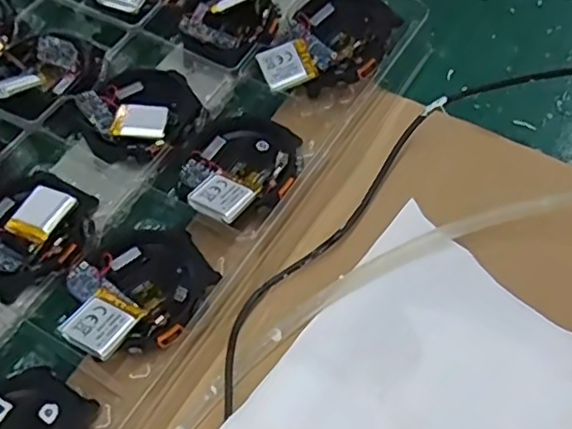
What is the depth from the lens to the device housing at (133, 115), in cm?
28.0
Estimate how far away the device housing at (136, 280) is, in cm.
23.6
